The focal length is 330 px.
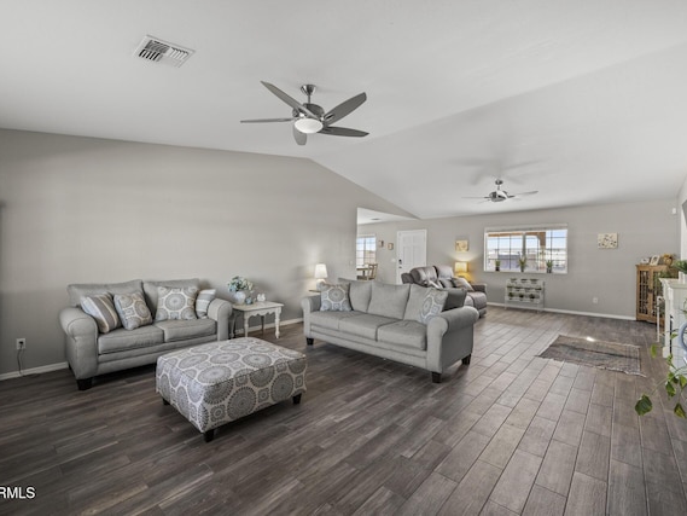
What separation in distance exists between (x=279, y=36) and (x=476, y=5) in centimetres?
128

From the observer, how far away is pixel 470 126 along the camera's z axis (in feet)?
14.4

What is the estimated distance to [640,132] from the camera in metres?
4.25

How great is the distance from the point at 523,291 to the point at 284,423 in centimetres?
696

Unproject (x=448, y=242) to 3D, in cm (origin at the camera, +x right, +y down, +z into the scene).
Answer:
(288, -43, 925)

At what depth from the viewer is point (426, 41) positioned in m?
2.42

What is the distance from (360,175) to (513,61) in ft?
13.7

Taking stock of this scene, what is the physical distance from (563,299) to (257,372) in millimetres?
7402

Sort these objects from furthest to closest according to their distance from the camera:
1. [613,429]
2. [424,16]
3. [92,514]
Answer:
1. [613,429]
2. [424,16]
3. [92,514]

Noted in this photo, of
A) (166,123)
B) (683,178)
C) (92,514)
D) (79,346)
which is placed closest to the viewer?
(92,514)

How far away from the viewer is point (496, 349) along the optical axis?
4571mm

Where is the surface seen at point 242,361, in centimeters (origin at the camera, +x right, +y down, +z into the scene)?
(-81, 83, 263)

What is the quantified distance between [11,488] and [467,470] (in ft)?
8.63

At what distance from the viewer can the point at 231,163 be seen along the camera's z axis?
16.8 ft

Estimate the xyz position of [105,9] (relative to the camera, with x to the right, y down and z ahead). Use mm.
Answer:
(-1375, -1435, 1892)

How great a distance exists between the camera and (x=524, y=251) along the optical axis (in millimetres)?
8030

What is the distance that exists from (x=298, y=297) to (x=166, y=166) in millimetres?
2989

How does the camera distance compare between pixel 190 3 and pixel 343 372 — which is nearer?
pixel 190 3

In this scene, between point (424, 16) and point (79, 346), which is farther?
point (79, 346)

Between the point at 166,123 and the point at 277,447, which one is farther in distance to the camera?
the point at 166,123

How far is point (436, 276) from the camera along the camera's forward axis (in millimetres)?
7293

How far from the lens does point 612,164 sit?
205 inches

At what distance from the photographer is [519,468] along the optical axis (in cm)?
207
